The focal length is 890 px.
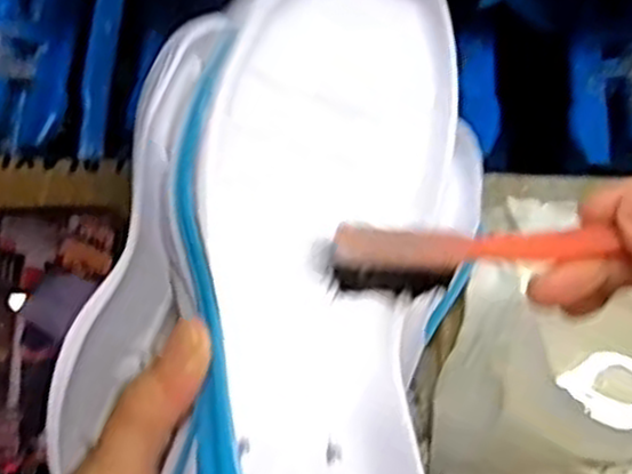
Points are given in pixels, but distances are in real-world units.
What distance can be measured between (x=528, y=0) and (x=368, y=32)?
0.292 metres

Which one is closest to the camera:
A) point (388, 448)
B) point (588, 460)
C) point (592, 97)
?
point (388, 448)

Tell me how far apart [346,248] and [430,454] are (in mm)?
206

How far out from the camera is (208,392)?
234 mm

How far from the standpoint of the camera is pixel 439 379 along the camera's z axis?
46.0cm

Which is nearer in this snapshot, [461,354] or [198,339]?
[198,339]

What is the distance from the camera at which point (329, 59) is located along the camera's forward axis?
11.10 inches

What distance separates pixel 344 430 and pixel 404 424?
18 millimetres

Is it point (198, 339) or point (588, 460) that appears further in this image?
point (588, 460)

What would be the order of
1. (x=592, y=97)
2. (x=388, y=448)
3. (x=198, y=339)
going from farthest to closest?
(x=592, y=97) → (x=388, y=448) → (x=198, y=339)

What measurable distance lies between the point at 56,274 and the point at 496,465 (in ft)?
0.825

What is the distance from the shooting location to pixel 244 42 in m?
0.262

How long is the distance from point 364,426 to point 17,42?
0.439 meters

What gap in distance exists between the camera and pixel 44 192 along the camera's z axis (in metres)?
0.513

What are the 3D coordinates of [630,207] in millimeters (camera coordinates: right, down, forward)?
(96, -9, 269)

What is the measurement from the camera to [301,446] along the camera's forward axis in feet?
0.856

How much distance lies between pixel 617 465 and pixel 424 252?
0.221m

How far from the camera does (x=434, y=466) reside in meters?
0.438

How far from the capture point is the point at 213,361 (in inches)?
9.28

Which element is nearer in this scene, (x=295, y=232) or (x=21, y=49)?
(x=295, y=232)

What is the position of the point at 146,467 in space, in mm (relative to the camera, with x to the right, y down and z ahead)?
(-46, 62, 238)

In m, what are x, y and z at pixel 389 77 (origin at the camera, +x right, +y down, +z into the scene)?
(0.024, -0.052, 0.295)

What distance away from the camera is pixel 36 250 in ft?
1.600
